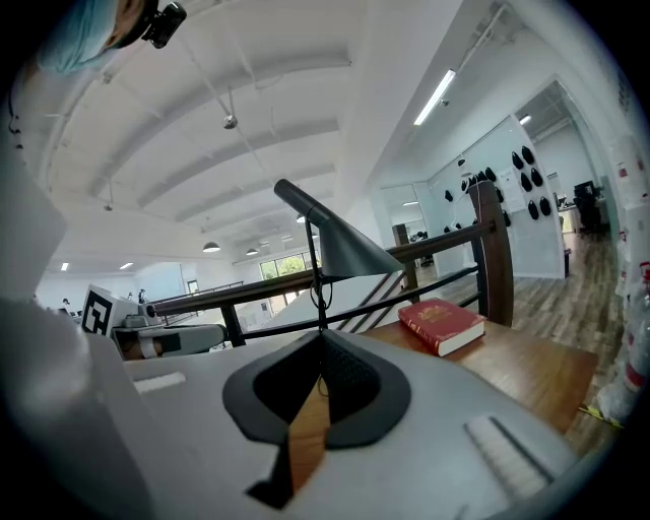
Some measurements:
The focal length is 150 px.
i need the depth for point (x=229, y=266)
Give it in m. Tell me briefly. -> The image puts point (x=229, y=266) at a depth of 6.11 metres.
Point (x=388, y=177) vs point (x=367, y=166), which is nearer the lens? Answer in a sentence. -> Comparing point (x=388, y=177) and point (x=367, y=166), the smaller distance from the camera belongs to point (x=367, y=166).
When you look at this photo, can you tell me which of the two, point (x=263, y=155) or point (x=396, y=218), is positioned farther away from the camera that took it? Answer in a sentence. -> Of the pair point (x=263, y=155) and point (x=396, y=218), the one farther out is point (x=396, y=218).
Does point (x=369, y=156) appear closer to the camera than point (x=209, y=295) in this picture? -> nope
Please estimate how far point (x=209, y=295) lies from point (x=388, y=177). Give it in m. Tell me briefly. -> Point (x=209, y=295) and point (x=388, y=177) sit about 3.92 metres from each other.
